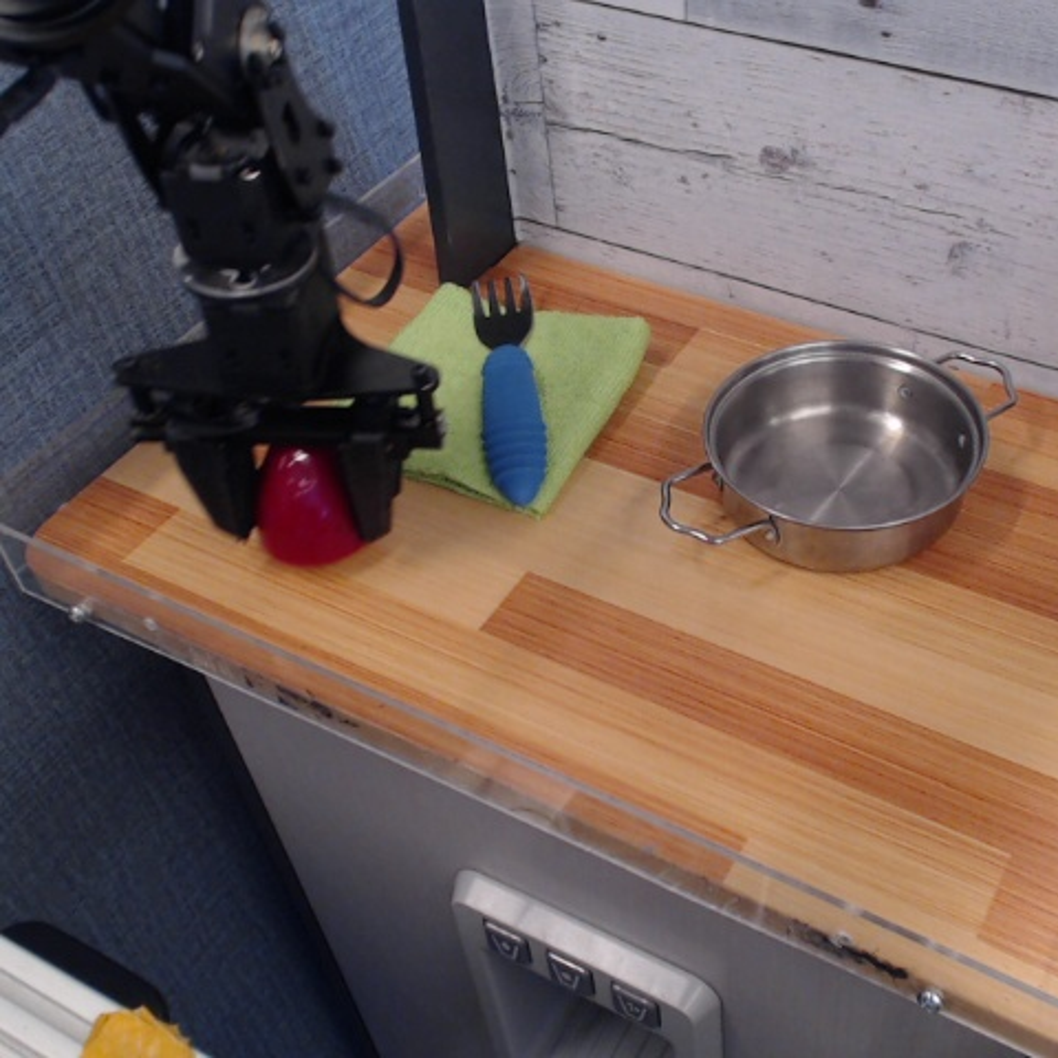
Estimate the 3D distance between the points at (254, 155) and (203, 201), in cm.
1.9
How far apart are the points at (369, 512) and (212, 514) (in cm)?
5.4
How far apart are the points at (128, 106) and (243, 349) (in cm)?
7.8
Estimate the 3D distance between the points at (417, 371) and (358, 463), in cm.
3.7
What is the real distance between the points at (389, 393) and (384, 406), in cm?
1.0
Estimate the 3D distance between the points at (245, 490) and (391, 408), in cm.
7.3
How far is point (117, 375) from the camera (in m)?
0.425
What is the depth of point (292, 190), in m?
0.375
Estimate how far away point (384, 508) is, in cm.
45.5
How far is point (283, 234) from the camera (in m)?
0.388
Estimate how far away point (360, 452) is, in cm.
43.5
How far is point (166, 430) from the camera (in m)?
0.431
